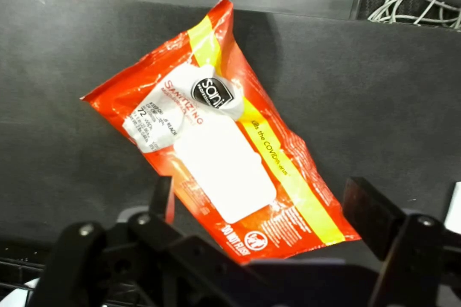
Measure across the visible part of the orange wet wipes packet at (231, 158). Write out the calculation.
Physical span ≈ 26.4 cm
Edges: (155, 49), (297, 254)
Apparent span = sqrt((297 - 155)^2 + (254 - 49)^2) = 249 px
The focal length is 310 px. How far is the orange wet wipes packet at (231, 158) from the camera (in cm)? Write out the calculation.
Depth = focal length * physical span / apparent span = 310 * 26.4 / 249 = 32.9 cm
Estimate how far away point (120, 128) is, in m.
0.308
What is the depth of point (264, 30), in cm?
30.0
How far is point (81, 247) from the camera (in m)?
0.097
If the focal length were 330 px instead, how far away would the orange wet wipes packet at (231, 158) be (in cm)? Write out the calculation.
Depth = focal length * physical span / apparent span = 330 * 26.4 / 249 = 35.0 cm
